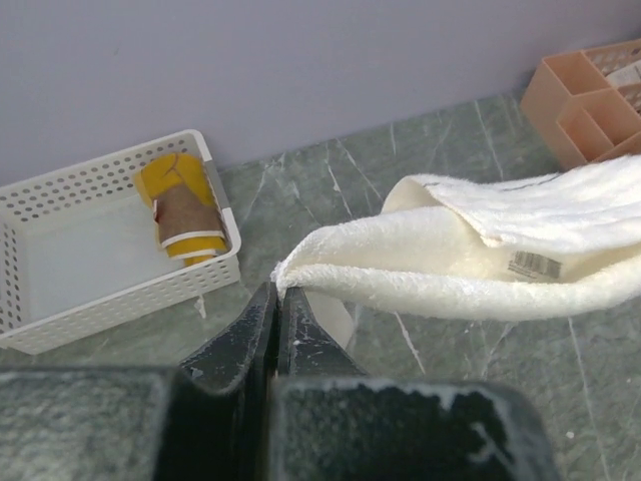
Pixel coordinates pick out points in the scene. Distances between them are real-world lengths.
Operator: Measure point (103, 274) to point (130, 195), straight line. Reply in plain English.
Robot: About 121 mm.
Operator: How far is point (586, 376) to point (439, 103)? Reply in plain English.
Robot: Roughly 439 mm.
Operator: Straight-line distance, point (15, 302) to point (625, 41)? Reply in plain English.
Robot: roughly 990 mm
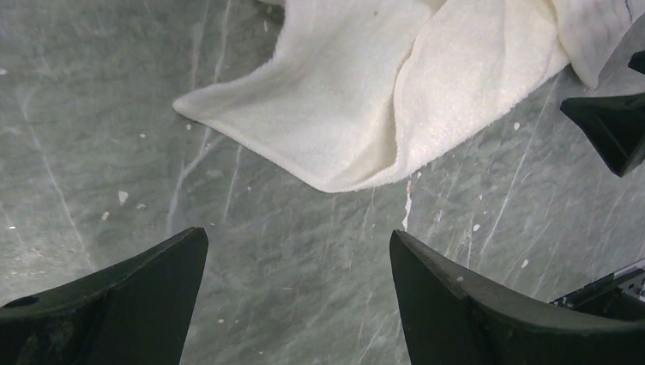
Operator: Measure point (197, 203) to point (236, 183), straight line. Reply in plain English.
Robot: About 24 mm.
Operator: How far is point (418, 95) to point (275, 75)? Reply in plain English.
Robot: Roughly 106 mm.
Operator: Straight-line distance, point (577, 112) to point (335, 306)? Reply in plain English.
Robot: roughly 260 mm
